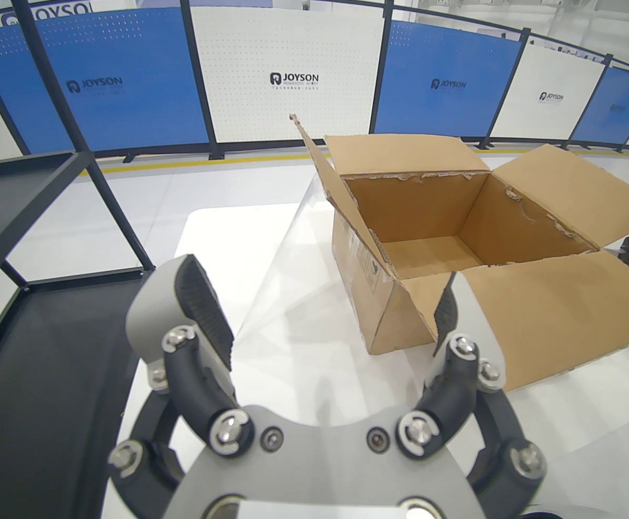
Query: For the surface at 408,96 and the surface at 299,385, whose distance to the camera is larger?
Result: surface at 408,96
Query: For the surface at 456,55 and the surface at 312,392, whose distance to the camera is larger?
Result: surface at 456,55
Query: For the surface at 258,93 and the surface at 484,105, whose distance to the camera is larger?
Result: surface at 484,105
Query: What's the z-distance of the surface at 451,42 from the camera? I need it in m. Digits only.
Result: 2.19
